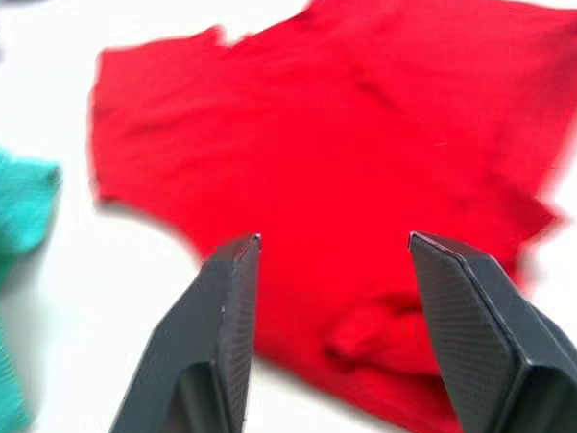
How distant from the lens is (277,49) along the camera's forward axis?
1.092 ft

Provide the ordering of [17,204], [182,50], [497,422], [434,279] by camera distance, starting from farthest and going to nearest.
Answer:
1. [182,50]
2. [17,204]
3. [434,279]
4. [497,422]

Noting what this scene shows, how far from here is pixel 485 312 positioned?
0.205 ft

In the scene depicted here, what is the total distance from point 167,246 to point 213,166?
0.199 feet

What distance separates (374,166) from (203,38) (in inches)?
8.40

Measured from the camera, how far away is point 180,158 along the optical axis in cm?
24.9

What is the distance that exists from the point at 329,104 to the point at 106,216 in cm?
17.2

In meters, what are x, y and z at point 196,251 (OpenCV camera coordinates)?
(-0.050, 0.019, 0.207)

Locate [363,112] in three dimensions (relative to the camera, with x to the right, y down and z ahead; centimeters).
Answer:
(5.4, -7.5, 27.3)

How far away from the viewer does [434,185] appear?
22.6cm

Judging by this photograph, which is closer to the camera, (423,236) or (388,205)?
(423,236)

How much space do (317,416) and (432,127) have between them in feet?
0.659

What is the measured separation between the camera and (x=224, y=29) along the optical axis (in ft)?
1.174

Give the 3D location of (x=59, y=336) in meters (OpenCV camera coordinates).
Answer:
(-0.109, 0.057, 0.180)

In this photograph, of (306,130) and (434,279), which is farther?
(306,130)

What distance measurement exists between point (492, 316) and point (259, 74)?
288 mm

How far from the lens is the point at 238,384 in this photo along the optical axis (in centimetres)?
6.9

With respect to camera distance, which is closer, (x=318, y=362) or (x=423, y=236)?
(x=423, y=236)

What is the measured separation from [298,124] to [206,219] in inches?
3.87

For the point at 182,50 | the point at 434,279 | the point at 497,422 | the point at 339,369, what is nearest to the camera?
the point at 497,422

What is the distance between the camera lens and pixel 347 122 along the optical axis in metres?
0.268

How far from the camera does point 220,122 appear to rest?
0.270 meters

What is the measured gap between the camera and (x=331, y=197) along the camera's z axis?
0.226m
